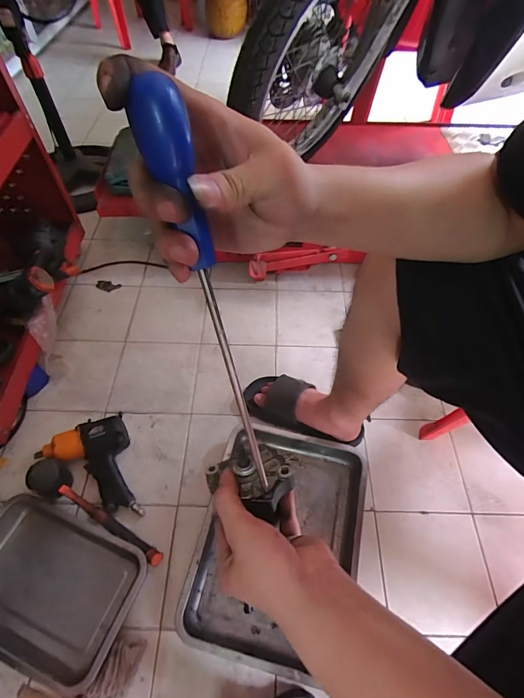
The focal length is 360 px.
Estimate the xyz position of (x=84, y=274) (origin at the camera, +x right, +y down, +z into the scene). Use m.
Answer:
(-0.541, -0.228, 1.106)

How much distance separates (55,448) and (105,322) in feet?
1.25

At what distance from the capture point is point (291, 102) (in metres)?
0.90

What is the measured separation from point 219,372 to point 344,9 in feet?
2.84

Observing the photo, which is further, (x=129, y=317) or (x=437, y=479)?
(x=129, y=317)

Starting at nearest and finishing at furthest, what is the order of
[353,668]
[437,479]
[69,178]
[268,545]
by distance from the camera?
[353,668]
[268,545]
[437,479]
[69,178]

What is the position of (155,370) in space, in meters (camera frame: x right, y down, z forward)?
(-0.275, 0.056, 0.930)

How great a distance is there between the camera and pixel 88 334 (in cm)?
98.0

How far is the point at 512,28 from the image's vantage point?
0.72 meters

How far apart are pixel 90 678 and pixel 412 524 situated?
0.62 metres

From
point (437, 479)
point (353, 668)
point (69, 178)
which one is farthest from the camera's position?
point (69, 178)

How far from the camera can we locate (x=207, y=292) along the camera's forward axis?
0.23m

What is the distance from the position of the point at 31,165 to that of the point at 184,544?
101.9 cm

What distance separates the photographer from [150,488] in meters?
0.76

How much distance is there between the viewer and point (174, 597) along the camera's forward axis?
0.66 m

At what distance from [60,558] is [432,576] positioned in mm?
716

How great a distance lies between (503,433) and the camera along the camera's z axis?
1.238 feet

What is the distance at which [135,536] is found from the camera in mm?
686

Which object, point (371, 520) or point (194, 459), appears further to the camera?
point (194, 459)

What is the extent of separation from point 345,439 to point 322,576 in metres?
0.56

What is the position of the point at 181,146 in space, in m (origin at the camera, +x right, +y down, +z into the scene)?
(-0.043, -0.109, 0.194)

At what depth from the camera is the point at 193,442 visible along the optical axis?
833 mm
